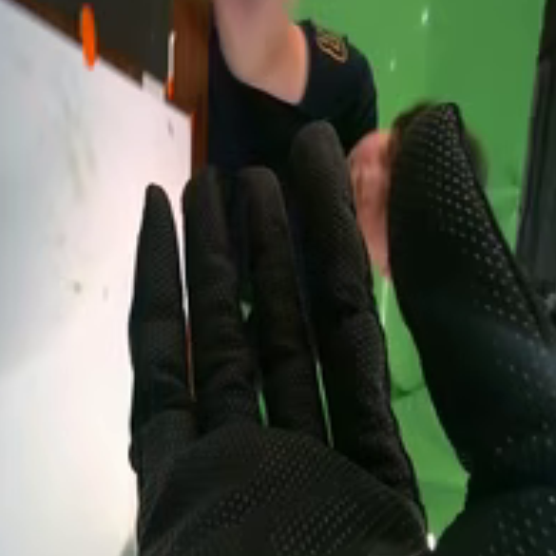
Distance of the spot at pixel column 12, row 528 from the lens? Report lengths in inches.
6.4 inches.
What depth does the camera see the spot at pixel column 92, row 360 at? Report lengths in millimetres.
218 millimetres.
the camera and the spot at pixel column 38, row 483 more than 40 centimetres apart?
Nope.
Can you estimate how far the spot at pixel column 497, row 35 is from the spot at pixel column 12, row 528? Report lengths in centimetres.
149.2 centimetres.
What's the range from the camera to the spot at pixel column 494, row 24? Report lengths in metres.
1.175 metres.
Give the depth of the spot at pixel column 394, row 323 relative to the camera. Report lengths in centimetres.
132.6 centimetres.
